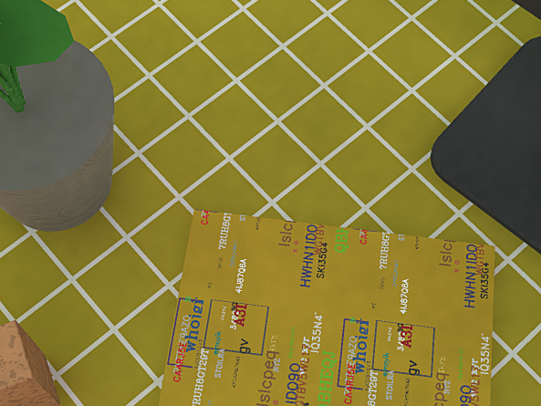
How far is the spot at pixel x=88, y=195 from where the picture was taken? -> 656 mm
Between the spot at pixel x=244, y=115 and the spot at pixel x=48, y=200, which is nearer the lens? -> the spot at pixel x=48, y=200
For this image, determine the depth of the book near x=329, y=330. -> 657 mm
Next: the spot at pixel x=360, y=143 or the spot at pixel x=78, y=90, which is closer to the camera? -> the spot at pixel x=78, y=90
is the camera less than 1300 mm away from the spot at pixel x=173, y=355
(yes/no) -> yes
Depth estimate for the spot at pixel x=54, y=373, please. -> 653 mm
